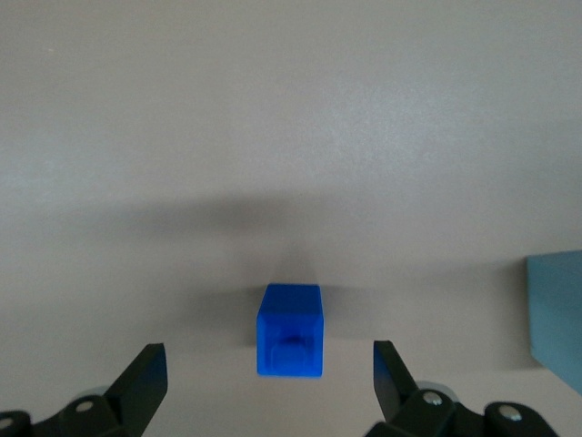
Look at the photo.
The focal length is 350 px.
[INFO] small bright-blue plastic block visible: true
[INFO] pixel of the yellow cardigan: no yellow cardigan in view
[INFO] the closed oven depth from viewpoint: not in the image
